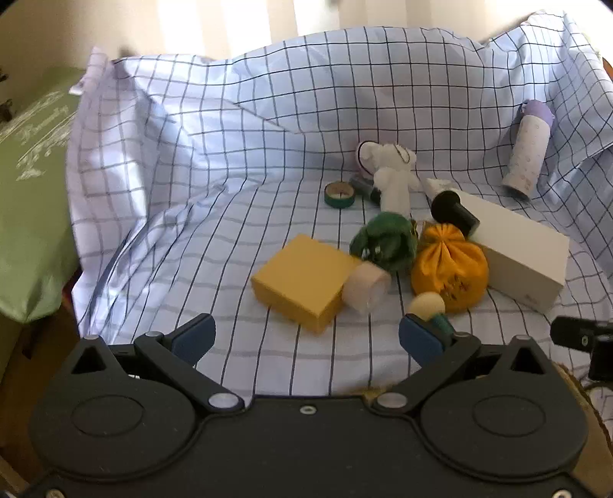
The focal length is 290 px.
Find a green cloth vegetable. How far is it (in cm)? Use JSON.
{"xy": [386, 243], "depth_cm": 28.2}
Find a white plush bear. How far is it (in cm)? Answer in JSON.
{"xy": [390, 163], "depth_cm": 36.9}
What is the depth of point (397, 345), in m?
0.23
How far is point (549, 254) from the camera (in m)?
0.23
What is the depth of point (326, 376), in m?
0.23
